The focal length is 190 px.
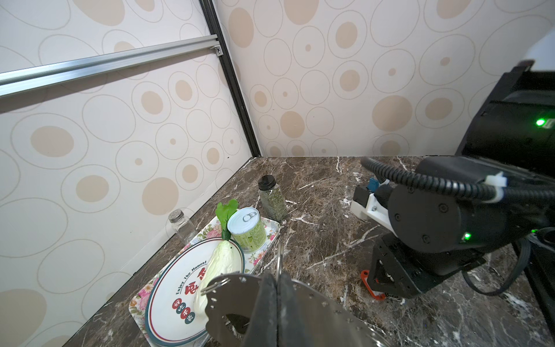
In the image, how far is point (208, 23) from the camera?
676 millimetres

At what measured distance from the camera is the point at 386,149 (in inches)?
25.45

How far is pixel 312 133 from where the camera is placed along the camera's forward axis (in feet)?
2.431

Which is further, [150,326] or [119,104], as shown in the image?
[119,104]

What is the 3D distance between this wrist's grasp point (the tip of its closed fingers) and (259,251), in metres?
0.352

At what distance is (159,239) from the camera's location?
568mm

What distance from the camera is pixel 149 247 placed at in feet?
1.790

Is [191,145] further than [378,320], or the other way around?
[191,145]

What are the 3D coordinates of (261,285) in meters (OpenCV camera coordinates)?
(-0.006, 0.046, 0.084)

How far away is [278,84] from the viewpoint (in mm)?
701

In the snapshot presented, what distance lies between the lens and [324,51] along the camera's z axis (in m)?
0.581

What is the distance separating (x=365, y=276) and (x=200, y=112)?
2.125 ft

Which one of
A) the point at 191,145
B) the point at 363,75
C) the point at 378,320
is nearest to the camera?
the point at 378,320

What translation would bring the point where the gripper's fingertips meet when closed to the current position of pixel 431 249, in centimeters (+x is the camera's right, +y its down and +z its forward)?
(11.8, 0.3, 5.1)

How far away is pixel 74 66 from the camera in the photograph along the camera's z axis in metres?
0.389

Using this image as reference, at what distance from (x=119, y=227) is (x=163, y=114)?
0.306 meters

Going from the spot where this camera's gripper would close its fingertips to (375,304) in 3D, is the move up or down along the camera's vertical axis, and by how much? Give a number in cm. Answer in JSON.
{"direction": "down", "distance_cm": 13.5}

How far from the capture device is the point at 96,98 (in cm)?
44.2

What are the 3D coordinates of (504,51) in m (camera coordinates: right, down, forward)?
(0.503, -0.249, 0.424)

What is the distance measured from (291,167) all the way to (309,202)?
0.197 m

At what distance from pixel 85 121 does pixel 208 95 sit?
1.183 ft

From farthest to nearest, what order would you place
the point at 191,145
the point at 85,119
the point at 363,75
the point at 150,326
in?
1. the point at 191,145
2. the point at 363,75
3. the point at 85,119
4. the point at 150,326

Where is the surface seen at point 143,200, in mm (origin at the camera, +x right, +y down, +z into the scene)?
(-364, 71, 536)

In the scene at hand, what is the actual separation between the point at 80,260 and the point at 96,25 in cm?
49.4

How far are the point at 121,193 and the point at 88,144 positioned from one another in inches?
5.02

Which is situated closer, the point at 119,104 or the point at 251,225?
the point at 251,225

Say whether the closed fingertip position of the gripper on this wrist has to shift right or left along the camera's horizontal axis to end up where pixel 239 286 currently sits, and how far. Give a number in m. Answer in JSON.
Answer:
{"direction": "left", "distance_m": 0.020}
